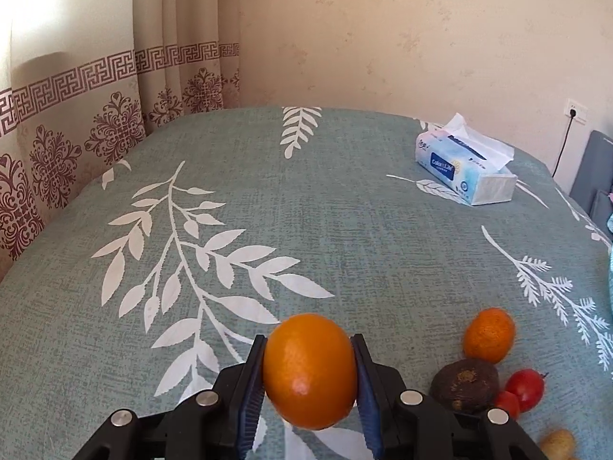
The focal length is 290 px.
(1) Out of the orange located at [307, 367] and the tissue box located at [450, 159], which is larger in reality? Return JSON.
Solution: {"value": "tissue box"}
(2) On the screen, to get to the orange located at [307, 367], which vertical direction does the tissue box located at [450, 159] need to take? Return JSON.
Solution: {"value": "down"}
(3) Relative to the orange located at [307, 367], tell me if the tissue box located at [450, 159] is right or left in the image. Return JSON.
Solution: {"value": "right"}
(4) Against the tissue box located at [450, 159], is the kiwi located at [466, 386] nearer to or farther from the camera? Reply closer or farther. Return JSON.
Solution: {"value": "closer"}
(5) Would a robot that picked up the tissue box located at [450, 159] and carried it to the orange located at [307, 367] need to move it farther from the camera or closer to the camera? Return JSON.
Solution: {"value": "closer"}
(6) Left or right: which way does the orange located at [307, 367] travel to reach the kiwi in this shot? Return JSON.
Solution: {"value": "right"}
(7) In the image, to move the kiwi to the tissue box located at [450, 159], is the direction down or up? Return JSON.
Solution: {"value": "up"}
